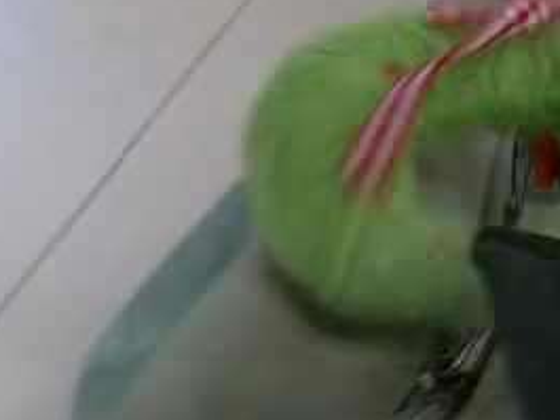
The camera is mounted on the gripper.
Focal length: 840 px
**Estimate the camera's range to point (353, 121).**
0.152 metres

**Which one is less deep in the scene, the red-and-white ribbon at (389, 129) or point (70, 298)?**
the red-and-white ribbon at (389, 129)

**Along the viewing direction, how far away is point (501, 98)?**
0.159 metres

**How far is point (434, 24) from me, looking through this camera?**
0.161 metres

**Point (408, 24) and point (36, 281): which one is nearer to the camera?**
point (408, 24)

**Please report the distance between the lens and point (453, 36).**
0.159 metres

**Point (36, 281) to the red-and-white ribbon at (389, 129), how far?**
0.223 metres

